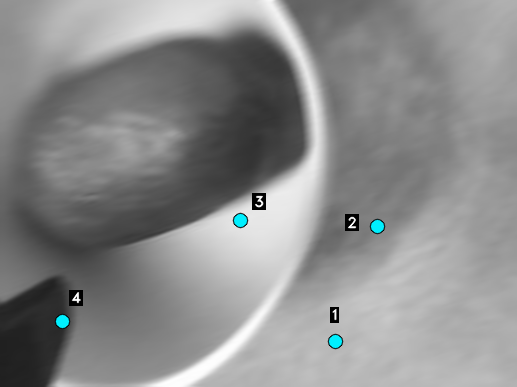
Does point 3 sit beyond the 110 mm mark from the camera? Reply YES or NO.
YES

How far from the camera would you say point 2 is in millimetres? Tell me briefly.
Roughly 206 mm.

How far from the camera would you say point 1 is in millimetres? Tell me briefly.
211 mm from the camera.

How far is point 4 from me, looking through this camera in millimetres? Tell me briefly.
Looks like 127 mm.

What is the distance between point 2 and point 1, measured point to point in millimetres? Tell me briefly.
About 36 mm.

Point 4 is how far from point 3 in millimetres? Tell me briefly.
Approximately 98 mm.

